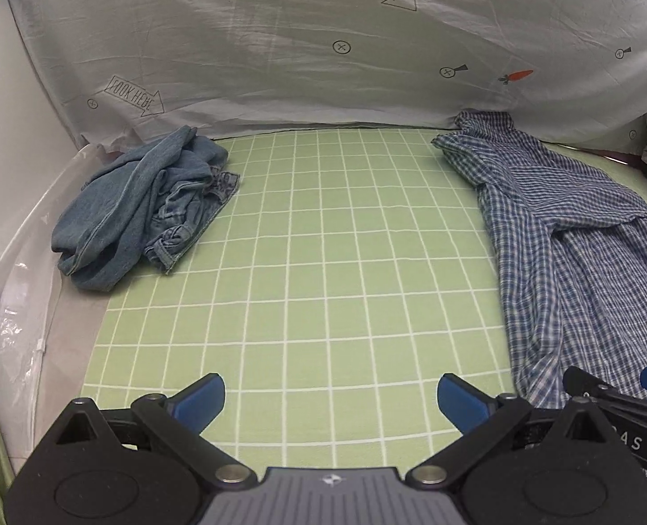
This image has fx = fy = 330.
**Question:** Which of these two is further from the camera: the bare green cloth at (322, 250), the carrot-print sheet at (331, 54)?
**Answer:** The carrot-print sheet

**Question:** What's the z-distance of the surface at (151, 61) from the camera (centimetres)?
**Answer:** 49.2 centimetres

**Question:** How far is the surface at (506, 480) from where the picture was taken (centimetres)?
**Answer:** 4.8 centimetres

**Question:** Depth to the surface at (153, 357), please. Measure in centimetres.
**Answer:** 29.3 centimetres

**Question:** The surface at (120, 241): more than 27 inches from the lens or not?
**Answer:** No

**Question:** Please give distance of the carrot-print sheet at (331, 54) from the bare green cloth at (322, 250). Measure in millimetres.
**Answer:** 379 millimetres

